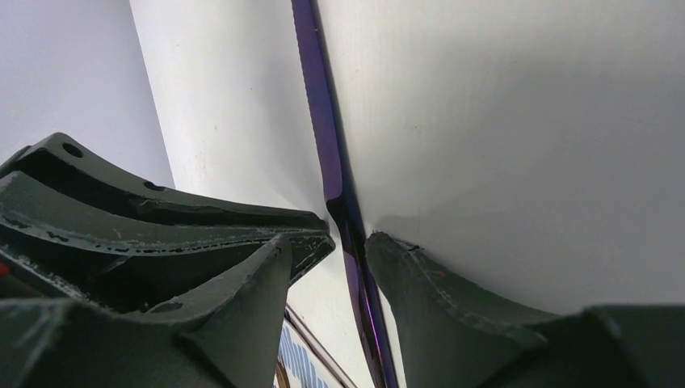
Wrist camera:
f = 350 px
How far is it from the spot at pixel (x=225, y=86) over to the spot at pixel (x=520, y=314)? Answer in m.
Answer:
0.246 metres
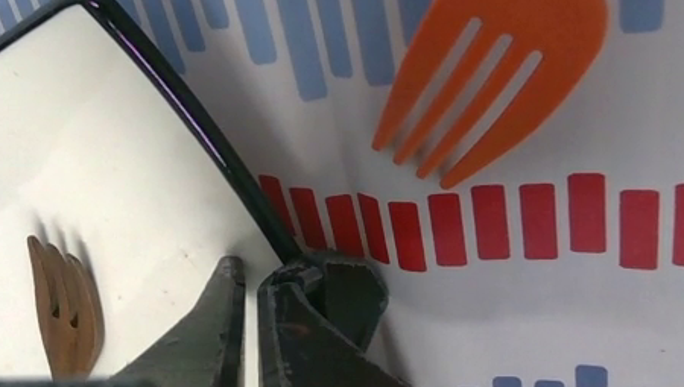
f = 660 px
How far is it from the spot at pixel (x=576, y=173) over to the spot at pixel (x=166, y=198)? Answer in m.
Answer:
0.085 metres
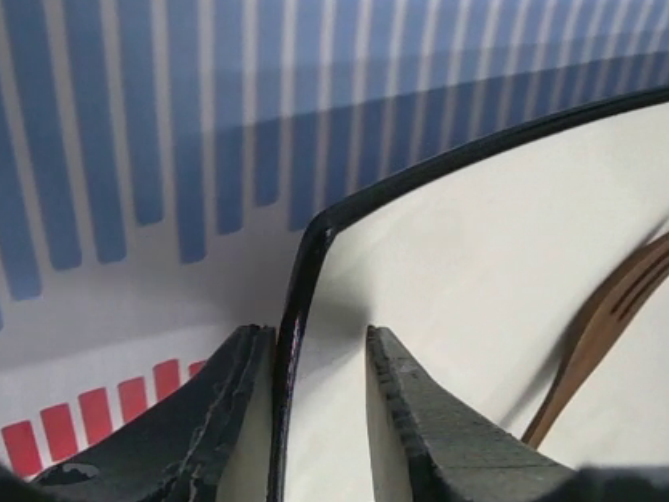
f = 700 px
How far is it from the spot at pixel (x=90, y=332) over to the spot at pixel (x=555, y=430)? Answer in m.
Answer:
0.157 metres
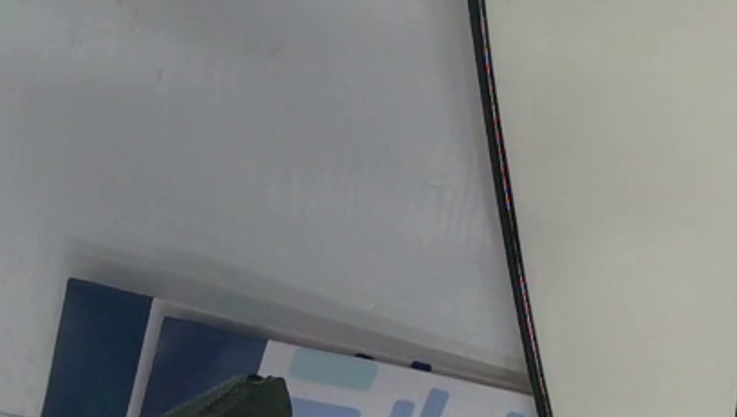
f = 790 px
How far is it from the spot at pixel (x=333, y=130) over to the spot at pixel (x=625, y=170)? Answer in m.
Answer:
0.084 metres
